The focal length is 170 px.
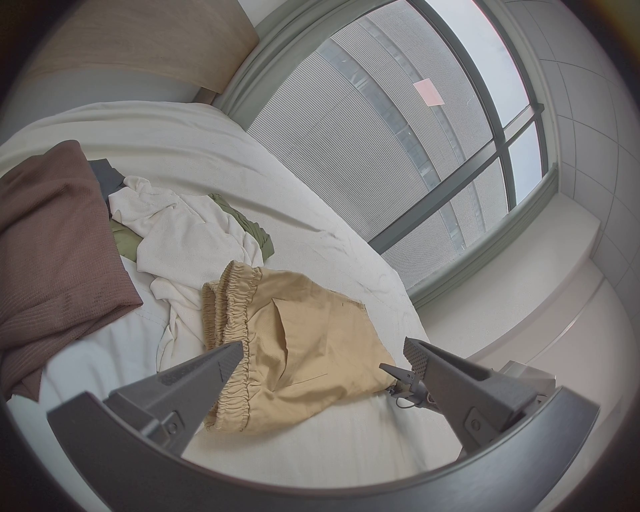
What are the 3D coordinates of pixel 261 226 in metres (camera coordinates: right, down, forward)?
(-0.136, -0.071, 0.395)

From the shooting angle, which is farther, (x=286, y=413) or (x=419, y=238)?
(x=419, y=238)

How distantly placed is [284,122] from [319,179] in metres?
0.450

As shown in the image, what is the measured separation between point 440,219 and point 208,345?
168.4cm

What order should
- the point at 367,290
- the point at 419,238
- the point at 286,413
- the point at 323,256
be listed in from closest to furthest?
the point at 286,413
the point at 323,256
the point at 367,290
the point at 419,238

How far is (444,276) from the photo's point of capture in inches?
60.13

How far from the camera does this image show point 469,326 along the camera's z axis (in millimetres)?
1351

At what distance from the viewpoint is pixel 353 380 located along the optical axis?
263 millimetres

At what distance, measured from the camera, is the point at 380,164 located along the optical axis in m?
1.118

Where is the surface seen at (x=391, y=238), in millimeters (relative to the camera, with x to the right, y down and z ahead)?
(611, -154, 1389)

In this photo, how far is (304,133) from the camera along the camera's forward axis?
0.959 m

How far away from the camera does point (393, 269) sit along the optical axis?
1567 mm

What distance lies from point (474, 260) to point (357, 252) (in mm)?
1534

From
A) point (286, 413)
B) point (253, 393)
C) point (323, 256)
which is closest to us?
point (253, 393)

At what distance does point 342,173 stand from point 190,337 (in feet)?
4.075

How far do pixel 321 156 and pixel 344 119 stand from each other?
0.291 m

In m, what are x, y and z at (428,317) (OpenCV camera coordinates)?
(1.251, 0.697, 1.710)

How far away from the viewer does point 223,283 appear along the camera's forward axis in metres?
0.146

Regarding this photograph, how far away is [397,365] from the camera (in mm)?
455

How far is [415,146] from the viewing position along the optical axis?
1.040 metres

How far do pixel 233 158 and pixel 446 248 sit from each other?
6.034 ft

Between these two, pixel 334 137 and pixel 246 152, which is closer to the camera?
pixel 246 152

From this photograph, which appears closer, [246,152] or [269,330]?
[269,330]
